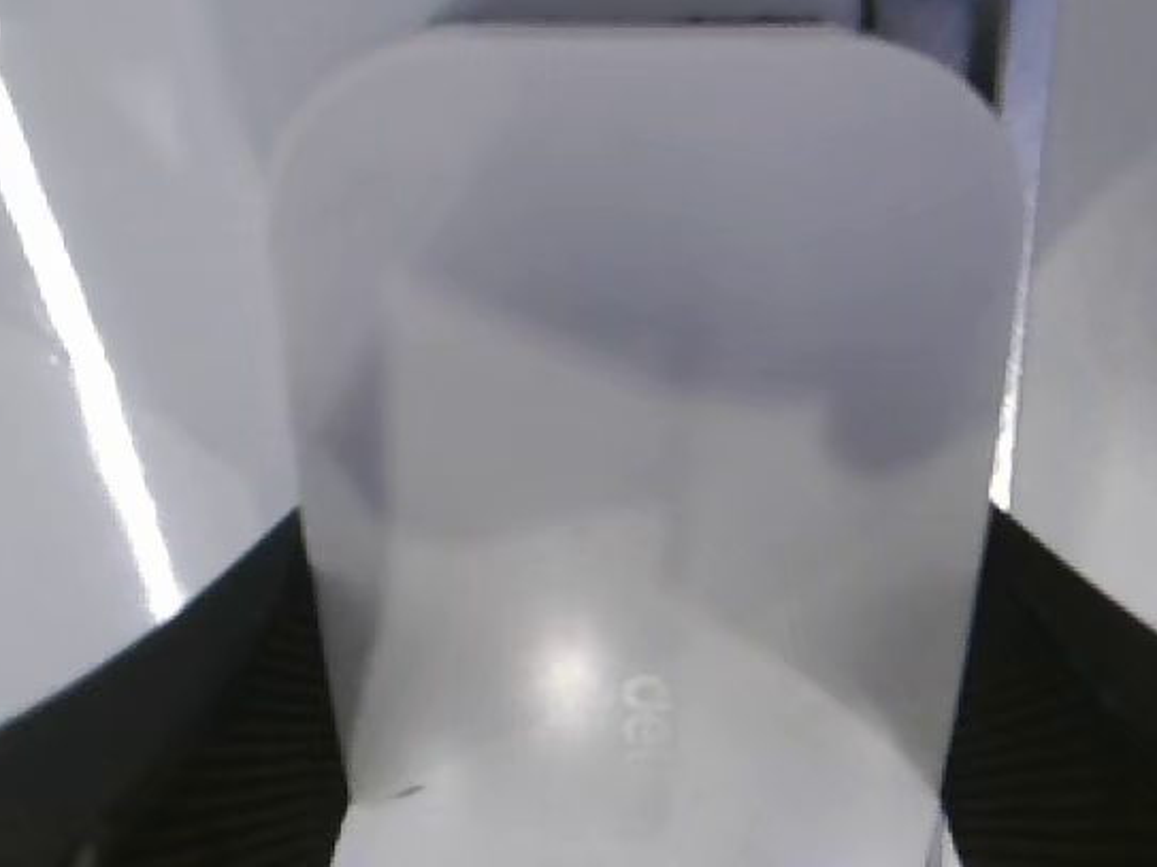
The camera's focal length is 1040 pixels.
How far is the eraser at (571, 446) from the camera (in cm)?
9.3
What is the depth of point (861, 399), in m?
0.092
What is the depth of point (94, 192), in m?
0.120
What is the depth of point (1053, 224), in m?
0.124
